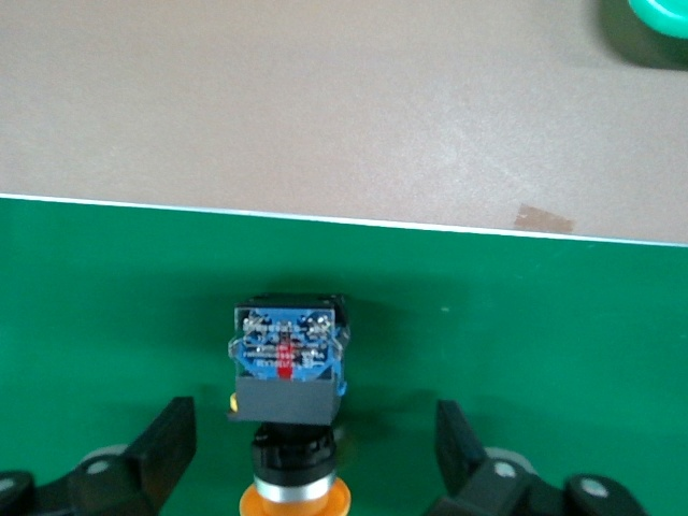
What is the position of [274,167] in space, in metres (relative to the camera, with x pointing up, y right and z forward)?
(0.051, -0.039, 0.227)

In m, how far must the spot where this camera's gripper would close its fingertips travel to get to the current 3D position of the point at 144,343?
0.075

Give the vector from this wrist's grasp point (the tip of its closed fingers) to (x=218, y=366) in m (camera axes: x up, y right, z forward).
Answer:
(0.018, -0.040, 0.000)

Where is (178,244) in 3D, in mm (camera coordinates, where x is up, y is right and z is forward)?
(6, -65, 162)

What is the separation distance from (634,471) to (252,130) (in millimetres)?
229

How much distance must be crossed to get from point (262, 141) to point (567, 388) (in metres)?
0.185

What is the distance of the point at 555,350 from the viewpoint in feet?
0.493

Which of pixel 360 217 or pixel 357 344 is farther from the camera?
pixel 360 217

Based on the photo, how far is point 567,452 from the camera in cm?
15.3

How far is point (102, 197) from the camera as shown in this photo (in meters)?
0.239

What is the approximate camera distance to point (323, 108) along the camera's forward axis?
0.222 metres

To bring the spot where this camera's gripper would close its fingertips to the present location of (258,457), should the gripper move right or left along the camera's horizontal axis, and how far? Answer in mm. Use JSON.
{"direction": "left", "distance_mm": 18}

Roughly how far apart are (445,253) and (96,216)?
137 mm

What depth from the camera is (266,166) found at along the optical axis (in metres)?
0.228

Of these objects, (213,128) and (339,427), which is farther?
(213,128)

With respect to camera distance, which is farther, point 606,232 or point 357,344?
point 606,232

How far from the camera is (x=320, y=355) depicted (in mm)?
132

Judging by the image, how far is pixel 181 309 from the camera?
16.4 cm

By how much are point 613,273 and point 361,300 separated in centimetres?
9.0

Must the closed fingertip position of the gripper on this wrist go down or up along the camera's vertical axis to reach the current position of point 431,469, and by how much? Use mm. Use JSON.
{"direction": "down", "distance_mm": 21}

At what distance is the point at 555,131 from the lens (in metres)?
0.211

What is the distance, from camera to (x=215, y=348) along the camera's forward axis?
0.164 m

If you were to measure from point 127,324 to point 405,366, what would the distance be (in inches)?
4.40

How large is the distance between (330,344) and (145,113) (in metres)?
0.184

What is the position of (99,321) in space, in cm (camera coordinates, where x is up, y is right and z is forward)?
(-2.5, -10.0, 16.7)
